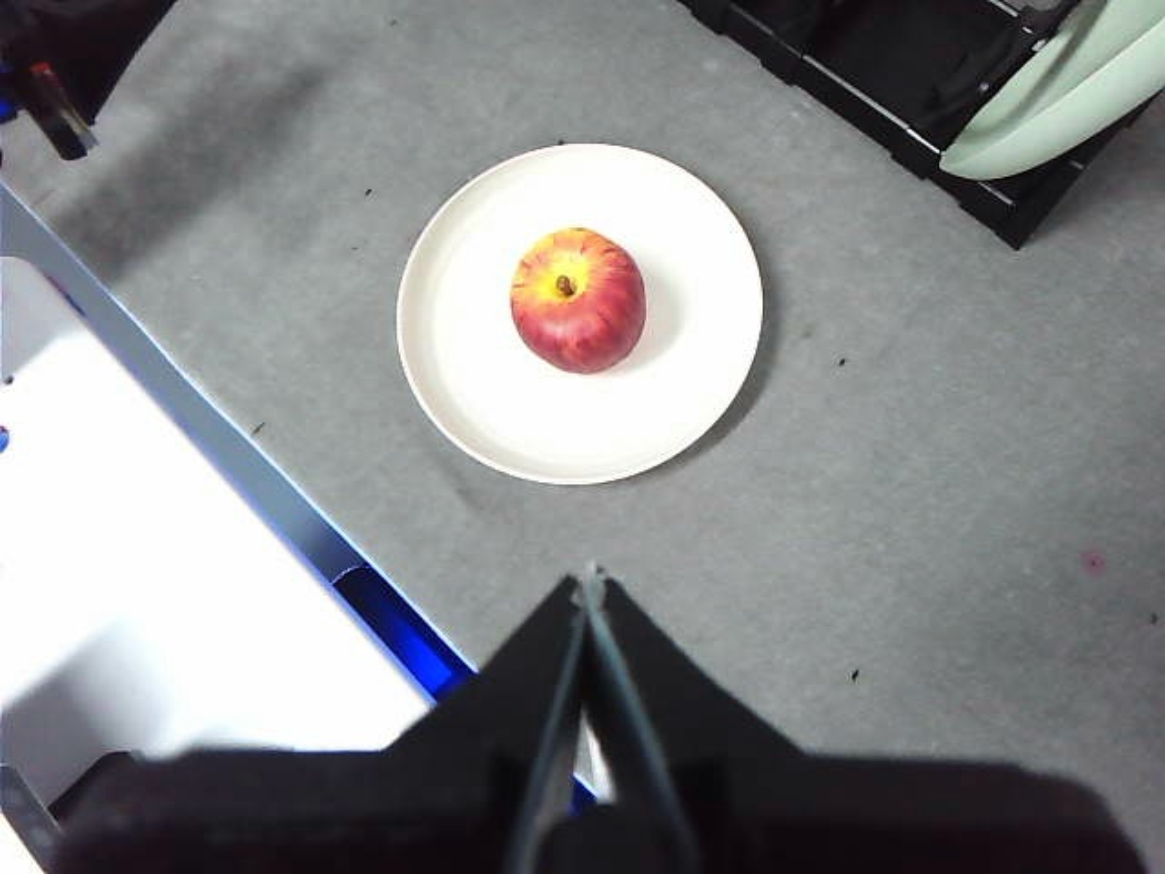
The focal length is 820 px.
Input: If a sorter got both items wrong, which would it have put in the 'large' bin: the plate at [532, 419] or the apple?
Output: the apple
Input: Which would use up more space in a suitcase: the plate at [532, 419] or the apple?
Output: the plate
